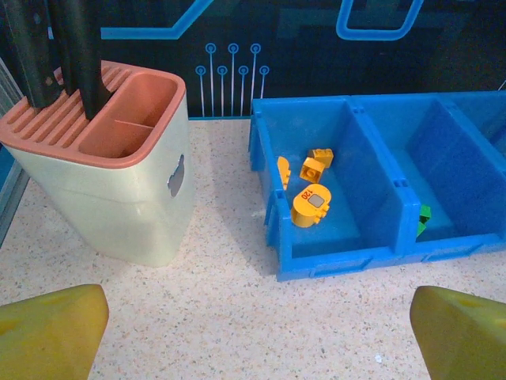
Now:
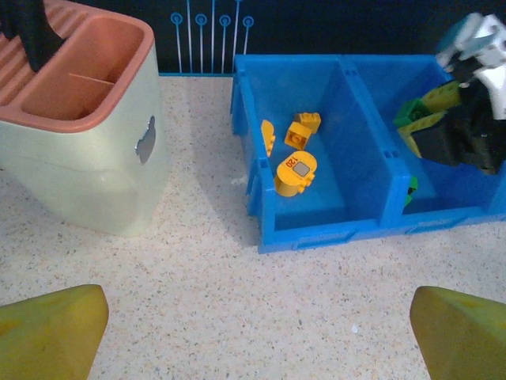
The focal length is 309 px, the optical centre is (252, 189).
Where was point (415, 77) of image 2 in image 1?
[422, 113]
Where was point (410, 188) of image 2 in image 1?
[423, 217]
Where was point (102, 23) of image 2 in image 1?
[143, 78]
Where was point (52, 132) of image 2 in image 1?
[103, 168]
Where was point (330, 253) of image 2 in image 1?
[349, 282]
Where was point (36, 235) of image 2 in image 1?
[73, 265]
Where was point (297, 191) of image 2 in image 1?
[313, 222]
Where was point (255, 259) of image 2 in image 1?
[276, 287]
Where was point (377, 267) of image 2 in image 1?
[398, 295]
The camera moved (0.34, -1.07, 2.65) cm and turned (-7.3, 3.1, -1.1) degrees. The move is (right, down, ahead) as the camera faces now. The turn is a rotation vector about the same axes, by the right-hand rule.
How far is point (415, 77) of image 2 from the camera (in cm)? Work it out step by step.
In image 1: (422, 113)
Lens distortion: small
Without the rotation = (422, 113) rotated by (7.3, -3.1, 1.1) degrees = (409, 76)
Shift in x = 409 - 415 = -6 px, too small to triangulate
Depth ~ 46.2 cm
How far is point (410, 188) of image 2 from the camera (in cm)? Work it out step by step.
In image 1: (423, 217)
Lens distortion: small
Without the rotation = (423, 217) rotated by (7.3, -3.1, 1.1) degrees = (401, 180)
Shift in x = 401 - 410 = -9 px, too small to triangulate
Depth ~ 41.5 cm
